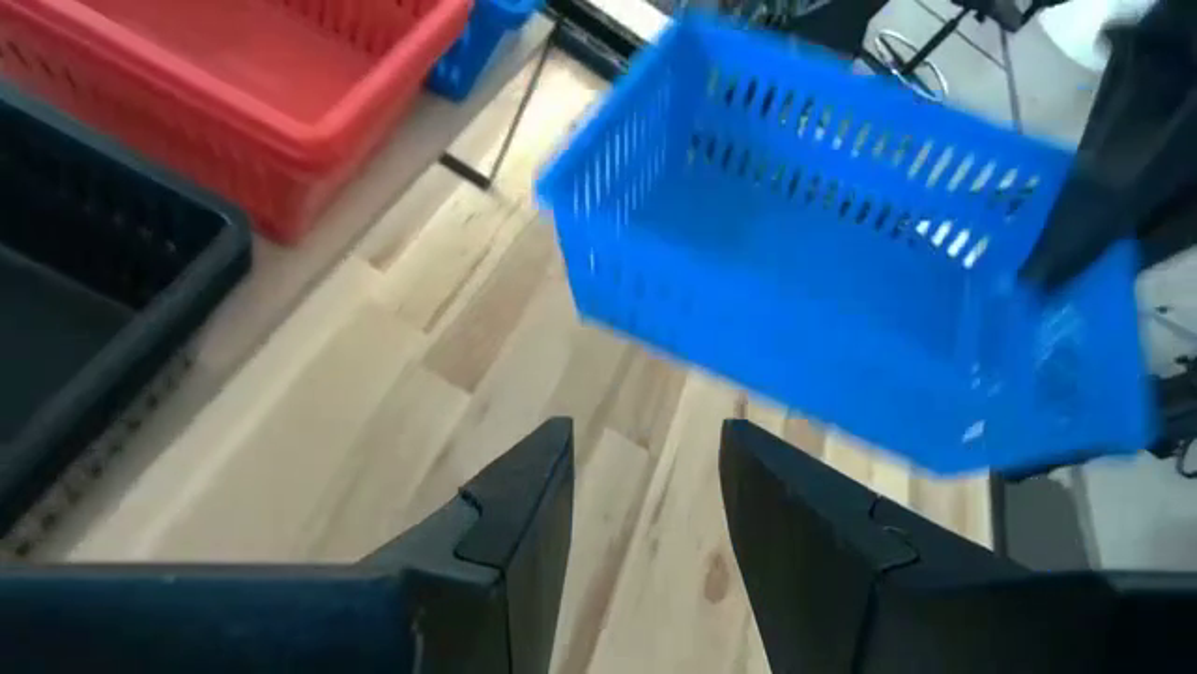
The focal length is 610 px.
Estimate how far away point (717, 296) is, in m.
0.173
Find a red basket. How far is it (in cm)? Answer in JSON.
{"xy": [281, 66], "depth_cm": 24.6}
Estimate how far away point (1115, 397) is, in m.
0.154
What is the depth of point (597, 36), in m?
0.615
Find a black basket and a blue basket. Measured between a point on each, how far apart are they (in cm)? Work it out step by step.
Black basket: pixel (122, 242), depth ≈ 16.0 cm
Blue basket: pixel (799, 216), depth ≈ 27.7 cm
Gap in the image plane ≈ 22.0 cm
Depth gap = 27.7 - 16.0 = 11.7 cm
Total distance = √(gap in the image plane² + depth gap²) = √(22.0² + 11.7²) = 24.9 cm
